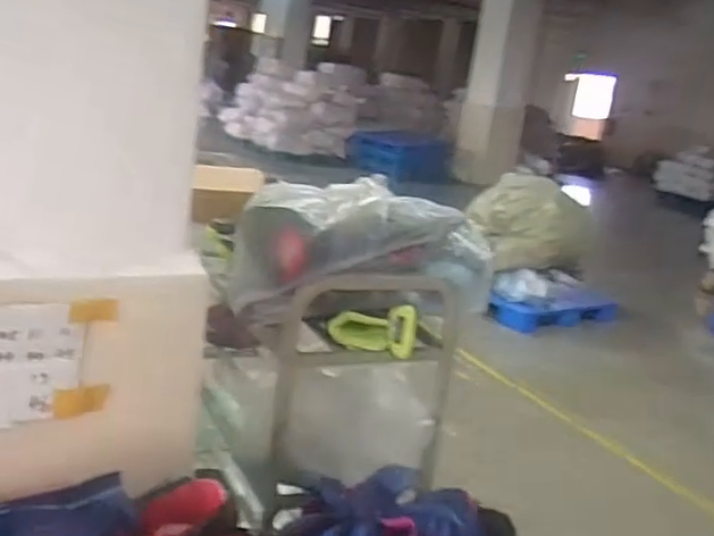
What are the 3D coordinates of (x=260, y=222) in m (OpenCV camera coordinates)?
(-0.143, -0.068, 1.093)

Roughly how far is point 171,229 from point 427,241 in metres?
0.400

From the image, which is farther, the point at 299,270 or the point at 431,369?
the point at 431,369

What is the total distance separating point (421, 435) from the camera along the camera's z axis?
1245 millimetres

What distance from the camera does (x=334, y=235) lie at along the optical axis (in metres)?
1.052

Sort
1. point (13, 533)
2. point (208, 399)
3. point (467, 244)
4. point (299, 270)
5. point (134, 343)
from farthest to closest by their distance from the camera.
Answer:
point (208, 399)
point (467, 244)
point (299, 270)
point (134, 343)
point (13, 533)

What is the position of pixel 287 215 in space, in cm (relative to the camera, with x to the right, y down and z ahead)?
(-10.0, -7.6, 106.3)

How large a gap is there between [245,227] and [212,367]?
73.6 centimetres

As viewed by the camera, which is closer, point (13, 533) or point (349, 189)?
point (13, 533)

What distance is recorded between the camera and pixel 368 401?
4.209 ft

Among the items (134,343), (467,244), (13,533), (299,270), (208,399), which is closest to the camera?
(13,533)

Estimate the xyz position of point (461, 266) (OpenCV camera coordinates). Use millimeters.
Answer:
(172, -3, 1212)

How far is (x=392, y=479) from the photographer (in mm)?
1057

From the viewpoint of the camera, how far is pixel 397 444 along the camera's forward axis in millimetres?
1247

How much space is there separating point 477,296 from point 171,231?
0.583m

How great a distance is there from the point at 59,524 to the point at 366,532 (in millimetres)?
331

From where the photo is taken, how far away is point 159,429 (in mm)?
915

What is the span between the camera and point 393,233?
1076 millimetres

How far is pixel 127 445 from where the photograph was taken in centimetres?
89.8

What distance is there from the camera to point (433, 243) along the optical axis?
1120 millimetres

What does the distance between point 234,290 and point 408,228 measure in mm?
281

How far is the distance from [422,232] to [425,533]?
0.444 m

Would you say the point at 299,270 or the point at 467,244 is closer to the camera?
the point at 299,270
